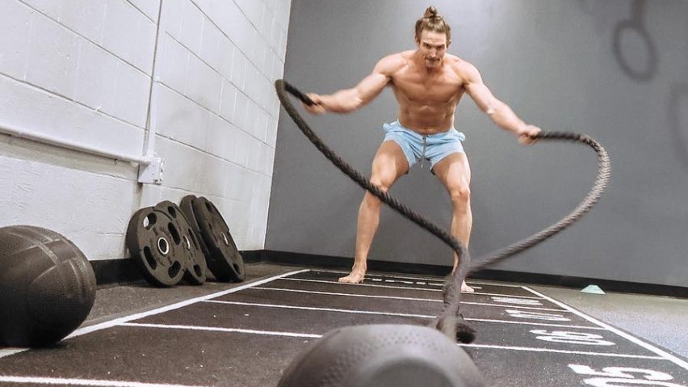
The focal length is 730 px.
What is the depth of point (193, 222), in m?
4.027
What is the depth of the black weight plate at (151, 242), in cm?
349.6
